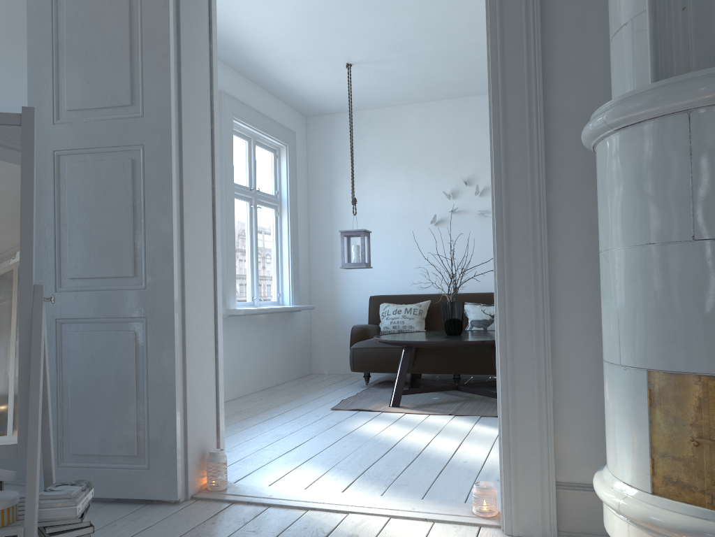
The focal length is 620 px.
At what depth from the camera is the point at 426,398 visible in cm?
495

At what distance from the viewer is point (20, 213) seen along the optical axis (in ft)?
6.62

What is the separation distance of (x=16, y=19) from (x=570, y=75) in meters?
2.56

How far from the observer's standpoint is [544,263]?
2.10m

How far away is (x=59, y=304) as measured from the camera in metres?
2.63

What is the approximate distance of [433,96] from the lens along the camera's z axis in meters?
6.20

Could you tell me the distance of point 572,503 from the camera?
210 cm

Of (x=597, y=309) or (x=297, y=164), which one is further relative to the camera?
(x=297, y=164)

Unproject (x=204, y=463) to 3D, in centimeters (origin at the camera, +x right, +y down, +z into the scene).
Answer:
(-67, 81, 272)

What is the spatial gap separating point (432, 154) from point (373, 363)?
2.29 m

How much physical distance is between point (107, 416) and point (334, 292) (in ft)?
13.7

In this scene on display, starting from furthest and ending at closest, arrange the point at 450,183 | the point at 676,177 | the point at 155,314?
the point at 450,183
the point at 155,314
the point at 676,177

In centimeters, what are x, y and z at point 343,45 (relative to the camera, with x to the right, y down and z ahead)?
(-11, -185, 490)

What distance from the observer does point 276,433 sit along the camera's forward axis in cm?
383

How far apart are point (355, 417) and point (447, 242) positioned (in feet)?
8.49

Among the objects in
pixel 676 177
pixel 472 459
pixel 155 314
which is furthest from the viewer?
pixel 472 459

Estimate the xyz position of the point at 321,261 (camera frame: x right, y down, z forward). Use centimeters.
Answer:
(-39, -20, 672)

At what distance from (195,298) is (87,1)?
1.34 meters

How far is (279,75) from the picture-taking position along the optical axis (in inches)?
217

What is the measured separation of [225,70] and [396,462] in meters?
3.65

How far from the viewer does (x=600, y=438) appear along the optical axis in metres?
2.09

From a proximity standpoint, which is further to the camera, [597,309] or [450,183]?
[450,183]

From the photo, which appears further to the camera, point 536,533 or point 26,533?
point 536,533
